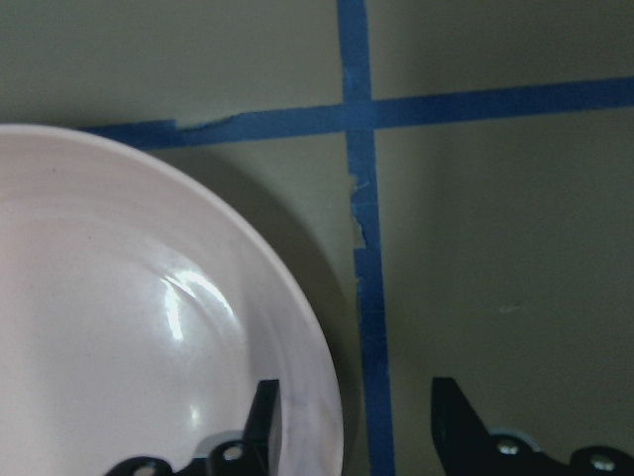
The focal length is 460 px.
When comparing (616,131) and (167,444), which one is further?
(167,444)

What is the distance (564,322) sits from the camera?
0.17 metres

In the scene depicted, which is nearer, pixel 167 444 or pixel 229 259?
pixel 229 259

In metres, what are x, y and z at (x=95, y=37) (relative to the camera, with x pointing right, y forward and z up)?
(-0.078, 0.157, 0.069)

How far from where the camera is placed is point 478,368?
0.572 ft

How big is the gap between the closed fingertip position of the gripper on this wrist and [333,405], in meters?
0.01

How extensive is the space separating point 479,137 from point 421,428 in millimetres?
112

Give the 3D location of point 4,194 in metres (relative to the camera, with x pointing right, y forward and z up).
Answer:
(-0.109, 0.157, 0.015)

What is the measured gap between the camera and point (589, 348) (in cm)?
17.2

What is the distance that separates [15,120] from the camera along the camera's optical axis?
16.3 centimetres

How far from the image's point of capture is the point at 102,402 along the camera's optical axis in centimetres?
17.7

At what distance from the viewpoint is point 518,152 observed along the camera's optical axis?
0.16 m

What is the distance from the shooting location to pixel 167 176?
0.481 ft

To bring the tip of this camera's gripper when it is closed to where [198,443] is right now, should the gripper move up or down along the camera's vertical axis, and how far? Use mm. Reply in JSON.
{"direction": "down", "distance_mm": 23}

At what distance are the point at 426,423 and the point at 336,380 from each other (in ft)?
0.14

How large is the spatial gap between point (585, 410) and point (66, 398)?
0.660 ft

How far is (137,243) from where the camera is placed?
6.52 inches

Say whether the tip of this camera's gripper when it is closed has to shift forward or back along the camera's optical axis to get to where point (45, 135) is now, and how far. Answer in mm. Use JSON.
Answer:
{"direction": "back", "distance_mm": 20}

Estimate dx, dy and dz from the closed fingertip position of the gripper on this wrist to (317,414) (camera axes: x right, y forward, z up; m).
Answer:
(-0.013, 0.010, -0.007)

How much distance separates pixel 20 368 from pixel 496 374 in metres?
0.18

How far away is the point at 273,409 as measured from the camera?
0.445 ft

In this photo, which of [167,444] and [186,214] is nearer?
[186,214]

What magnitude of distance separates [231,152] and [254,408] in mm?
86

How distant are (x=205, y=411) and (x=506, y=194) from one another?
0.457ft

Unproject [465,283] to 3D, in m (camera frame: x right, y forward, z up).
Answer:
(0.053, 0.169, -0.017)
